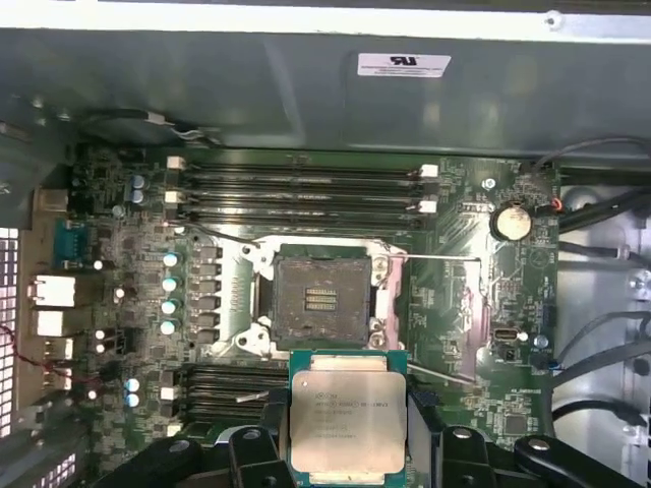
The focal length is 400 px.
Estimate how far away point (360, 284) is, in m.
0.244
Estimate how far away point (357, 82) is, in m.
0.153
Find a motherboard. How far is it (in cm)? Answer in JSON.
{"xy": [240, 258], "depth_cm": 24.9}
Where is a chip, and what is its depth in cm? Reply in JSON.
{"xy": [321, 295], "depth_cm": 24.5}
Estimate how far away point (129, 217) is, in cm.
25.3
